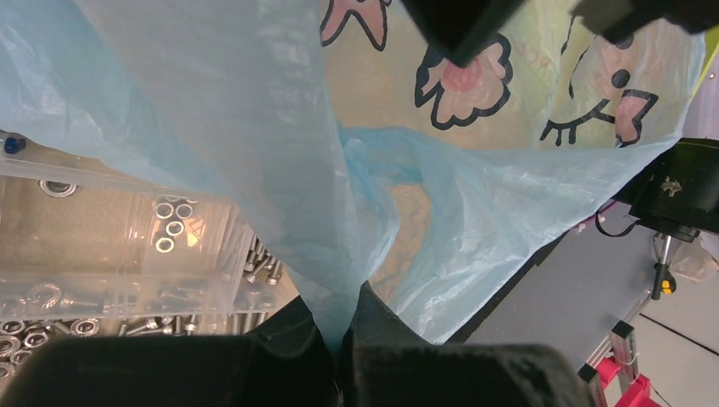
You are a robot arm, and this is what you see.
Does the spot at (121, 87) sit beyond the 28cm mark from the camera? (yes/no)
no
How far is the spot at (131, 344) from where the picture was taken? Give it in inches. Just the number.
1.3
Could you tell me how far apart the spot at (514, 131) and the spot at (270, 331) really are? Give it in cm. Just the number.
30.9
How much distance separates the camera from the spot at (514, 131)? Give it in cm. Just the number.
32.7
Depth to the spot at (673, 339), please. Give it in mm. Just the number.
1934
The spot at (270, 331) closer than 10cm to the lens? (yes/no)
yes
